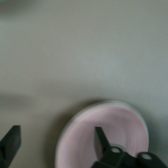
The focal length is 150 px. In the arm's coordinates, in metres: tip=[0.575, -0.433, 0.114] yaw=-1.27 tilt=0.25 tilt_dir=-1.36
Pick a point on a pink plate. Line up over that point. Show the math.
Pink plate: at (112, 121)
Where the gripper would land: (45, 107)
Error right in the picture ~ 0.122 m
Error up in the picture ~ -0.031 m
Picture right, in the arm's axes = (cos(yaw), sin(yaw)) = (cos(-1.27), sin(-1.27)) = (0.296, -0.955)
Picture up, in the arm's axes = (-sin(yaw), cos(yaw)) = (0.955, 0.296)
Move = error right * picture right + error up * picture up = 0.122 * (0.296, -0.955) + (-0.031) * (0.955, 0.296) = (0.007, -0.126) m
Goal = tip + move = (0.575, -0.433) + (0.007, -0.126) = (0.582, -0.559) m
Distance to move = sqrt(0.007**2 + (-0.126)**2) = 0.126 m
Lined up to begin with (within 0.02 m)? 0.126 >= 0.02, so no
